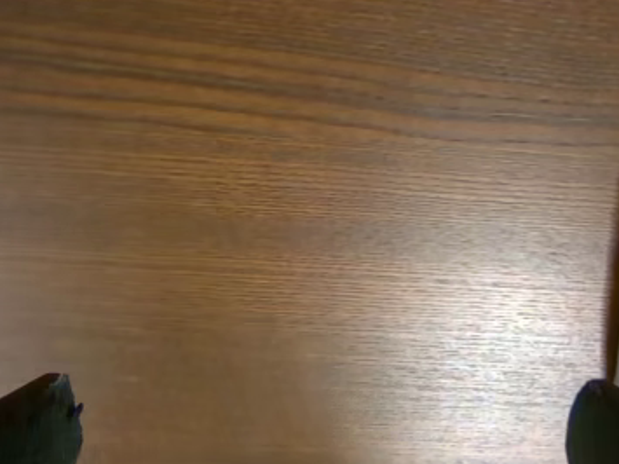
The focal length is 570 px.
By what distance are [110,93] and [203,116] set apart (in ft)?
0.130

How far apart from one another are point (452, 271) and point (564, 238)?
0.057 m

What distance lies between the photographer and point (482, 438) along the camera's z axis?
12.64 inches

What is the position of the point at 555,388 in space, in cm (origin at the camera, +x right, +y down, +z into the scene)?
(13.5, 8.5, 31.1)

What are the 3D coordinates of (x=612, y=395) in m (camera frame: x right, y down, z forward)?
(0.045, 0.024, 0.085)

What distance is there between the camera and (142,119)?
9.62 inches

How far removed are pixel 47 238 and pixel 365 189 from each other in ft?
0.485

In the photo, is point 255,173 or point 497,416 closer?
point 255,173

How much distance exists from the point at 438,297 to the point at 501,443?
4.11 inches

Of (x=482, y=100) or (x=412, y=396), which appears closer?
(x=482, y=100)

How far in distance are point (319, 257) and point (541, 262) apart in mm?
111

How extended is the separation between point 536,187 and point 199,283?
0.167 metres

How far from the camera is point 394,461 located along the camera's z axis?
1.064 feet

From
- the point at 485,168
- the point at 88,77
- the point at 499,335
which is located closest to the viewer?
the point at 88,77

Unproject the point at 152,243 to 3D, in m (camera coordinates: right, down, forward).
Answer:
(-0.073, 0.005, 0.266)

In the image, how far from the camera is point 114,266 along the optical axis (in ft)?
0.885

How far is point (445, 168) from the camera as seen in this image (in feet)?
0.851

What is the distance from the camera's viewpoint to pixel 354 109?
247mm

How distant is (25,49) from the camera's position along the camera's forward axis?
23.1 cm

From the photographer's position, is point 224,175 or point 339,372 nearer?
point 224,175

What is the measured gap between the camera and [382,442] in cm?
31.8

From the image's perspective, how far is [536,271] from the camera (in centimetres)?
28.2

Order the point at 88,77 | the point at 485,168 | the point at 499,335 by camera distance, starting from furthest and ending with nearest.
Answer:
the point at 499,335, the point at 485,168, the point at 88,77
